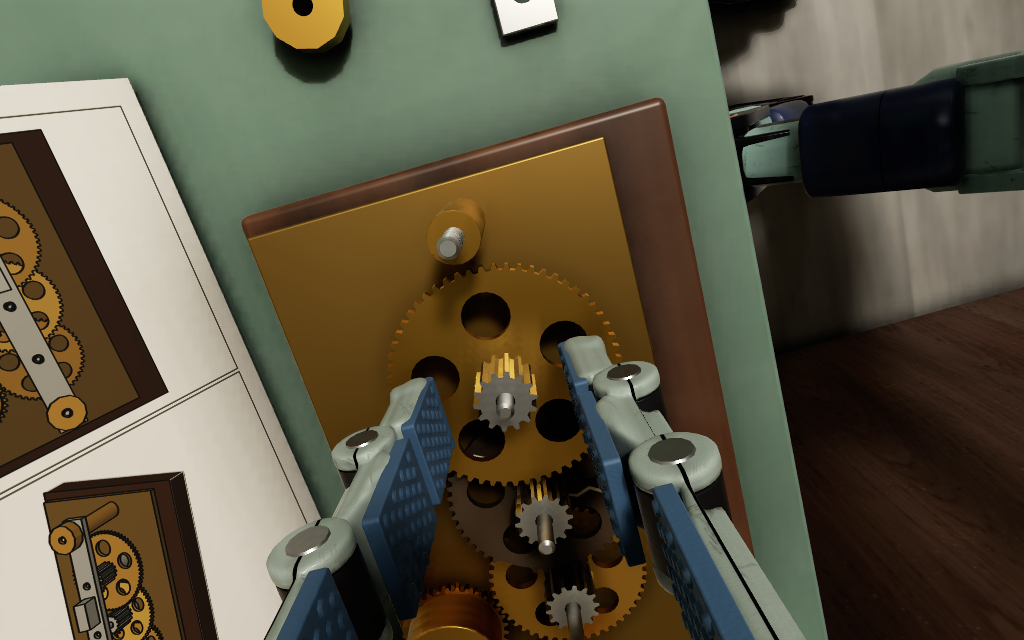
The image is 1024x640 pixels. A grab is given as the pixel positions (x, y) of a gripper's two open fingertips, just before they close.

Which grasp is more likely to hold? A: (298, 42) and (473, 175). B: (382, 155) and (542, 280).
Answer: B

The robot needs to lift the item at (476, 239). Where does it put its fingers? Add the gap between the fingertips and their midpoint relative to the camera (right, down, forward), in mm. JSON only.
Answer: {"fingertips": [[408, 196], [511, 253]], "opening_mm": 37, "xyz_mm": [-16, -30, 193]}

